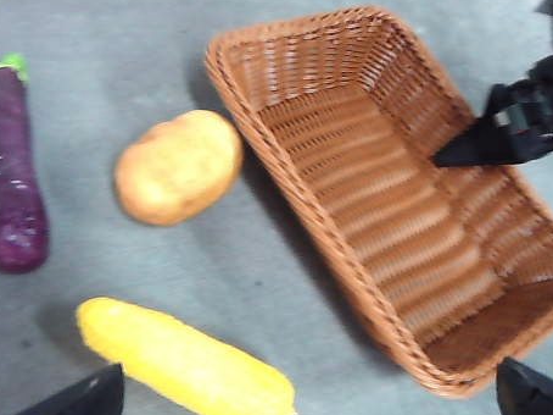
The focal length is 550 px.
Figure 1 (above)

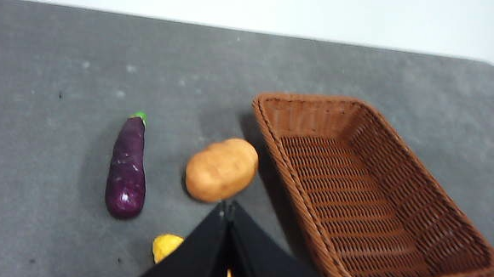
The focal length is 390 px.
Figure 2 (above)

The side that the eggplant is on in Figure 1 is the left.
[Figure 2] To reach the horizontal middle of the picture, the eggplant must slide right.
